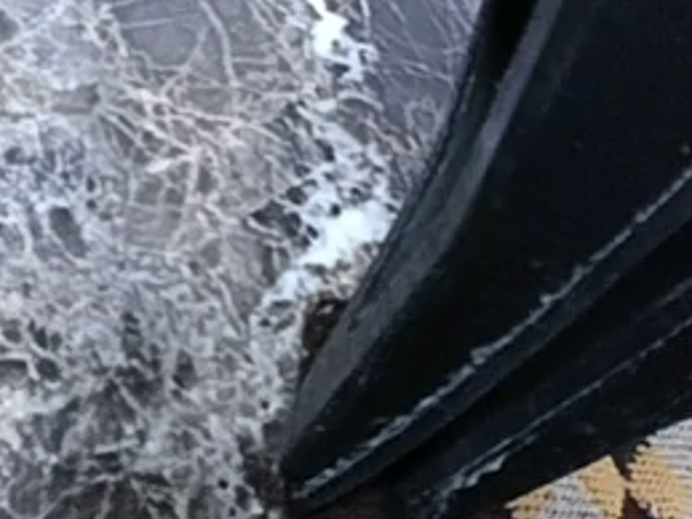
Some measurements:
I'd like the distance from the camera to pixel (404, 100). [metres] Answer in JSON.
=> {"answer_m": 0.164}
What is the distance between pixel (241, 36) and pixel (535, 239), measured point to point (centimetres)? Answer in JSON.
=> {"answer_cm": 10.3}
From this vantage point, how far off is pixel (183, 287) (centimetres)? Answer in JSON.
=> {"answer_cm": 12.5}
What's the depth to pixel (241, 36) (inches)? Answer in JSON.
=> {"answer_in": 6.1}
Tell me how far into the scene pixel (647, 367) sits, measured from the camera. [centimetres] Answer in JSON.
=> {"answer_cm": 6.7}
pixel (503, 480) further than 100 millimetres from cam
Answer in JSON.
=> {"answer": false}
